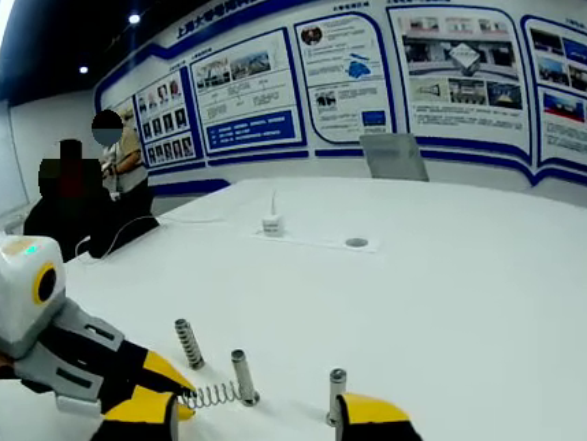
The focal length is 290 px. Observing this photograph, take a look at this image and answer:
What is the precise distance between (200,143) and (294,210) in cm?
259.9

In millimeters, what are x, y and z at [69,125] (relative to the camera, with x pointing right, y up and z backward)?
(-3546, 1740, -3477)

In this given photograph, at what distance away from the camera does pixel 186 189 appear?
3420mm

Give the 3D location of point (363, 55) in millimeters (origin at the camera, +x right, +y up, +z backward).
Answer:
(552, 1253, -1878)

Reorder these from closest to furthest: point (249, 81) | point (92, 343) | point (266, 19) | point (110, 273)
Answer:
1. point (92, 343)
2. point (110, 273)
3. point (266, 19)
4. point (249, 81)

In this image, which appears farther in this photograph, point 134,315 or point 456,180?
point 456,180

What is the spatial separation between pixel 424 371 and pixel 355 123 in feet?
7.060

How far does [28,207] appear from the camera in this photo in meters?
2.960

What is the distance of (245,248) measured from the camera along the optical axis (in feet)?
1.801

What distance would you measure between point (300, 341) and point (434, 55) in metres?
2.131

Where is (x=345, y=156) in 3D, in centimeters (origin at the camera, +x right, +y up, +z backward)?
(42.8, 52.4, -229.4)

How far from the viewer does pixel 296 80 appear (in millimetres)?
2218

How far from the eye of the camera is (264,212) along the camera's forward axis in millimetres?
762

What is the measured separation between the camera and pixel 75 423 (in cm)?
16.6

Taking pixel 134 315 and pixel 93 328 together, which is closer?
pixel 93 328

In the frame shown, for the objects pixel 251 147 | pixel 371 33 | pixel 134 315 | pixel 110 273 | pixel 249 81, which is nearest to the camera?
pixel 134 315

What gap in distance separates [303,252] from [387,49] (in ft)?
6.441

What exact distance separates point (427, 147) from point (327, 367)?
6.753ft

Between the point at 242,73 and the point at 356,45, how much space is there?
3.547 ft

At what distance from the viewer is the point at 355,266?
1.421 feet

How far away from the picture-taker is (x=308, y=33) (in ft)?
6.531

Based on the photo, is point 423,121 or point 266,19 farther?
point 266,19

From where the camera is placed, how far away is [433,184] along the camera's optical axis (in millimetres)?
931
